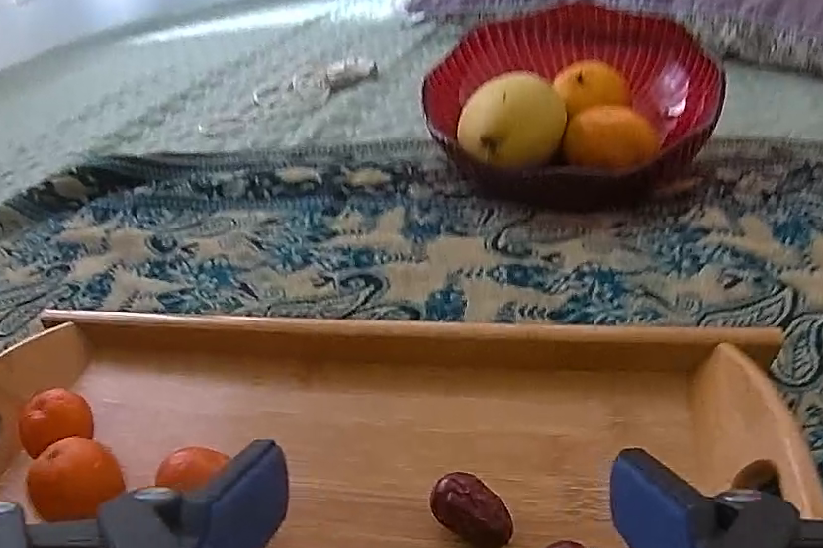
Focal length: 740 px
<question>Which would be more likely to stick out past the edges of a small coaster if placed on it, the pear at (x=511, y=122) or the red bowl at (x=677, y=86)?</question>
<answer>the red bowl</answer>
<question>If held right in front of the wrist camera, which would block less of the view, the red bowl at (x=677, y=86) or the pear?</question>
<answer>the pear</answer>
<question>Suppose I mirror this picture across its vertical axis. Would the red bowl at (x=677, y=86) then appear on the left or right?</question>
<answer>left</answer>
